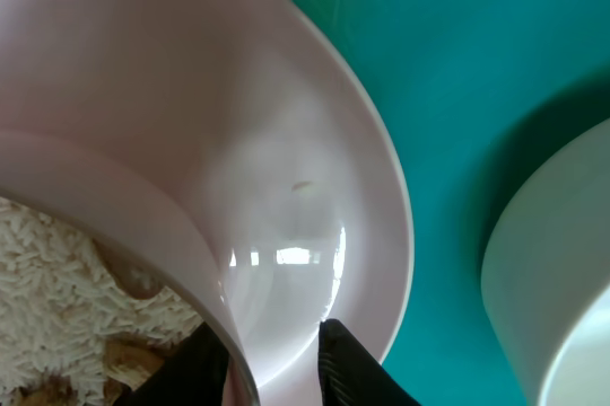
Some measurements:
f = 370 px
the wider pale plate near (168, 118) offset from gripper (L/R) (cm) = 2.6 to the left
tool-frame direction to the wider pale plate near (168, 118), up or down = up
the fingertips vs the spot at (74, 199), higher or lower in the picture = lower
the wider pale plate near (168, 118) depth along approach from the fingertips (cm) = 2.3
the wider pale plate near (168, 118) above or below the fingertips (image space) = above
